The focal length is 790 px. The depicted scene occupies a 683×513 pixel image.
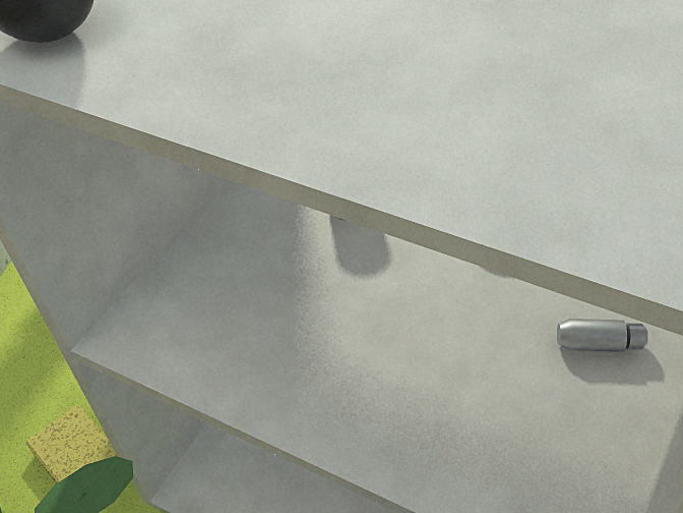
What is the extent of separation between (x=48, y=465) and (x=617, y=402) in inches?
19.58

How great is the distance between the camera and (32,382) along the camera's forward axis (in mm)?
801

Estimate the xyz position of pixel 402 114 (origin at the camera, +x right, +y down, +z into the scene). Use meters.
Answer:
(0.024, -0.056, 0.312)

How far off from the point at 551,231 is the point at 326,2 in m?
0.172

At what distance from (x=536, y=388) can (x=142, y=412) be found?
0.320 metres

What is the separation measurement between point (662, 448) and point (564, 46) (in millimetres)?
252

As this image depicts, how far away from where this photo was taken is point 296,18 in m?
0.363

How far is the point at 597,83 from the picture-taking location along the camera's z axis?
0.319m

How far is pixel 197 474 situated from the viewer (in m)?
0.711

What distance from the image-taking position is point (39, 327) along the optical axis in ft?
2.784

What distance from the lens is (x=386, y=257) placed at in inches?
22.40

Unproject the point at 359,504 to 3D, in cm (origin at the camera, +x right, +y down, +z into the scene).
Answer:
(1.5, 21.5, 68.4)

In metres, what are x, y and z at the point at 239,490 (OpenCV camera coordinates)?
(-0.090, 0.207, 0.699)

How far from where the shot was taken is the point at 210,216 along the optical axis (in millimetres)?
606

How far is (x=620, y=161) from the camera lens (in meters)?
0.287

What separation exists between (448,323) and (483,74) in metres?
0.233

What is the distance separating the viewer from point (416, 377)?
0.499 metres
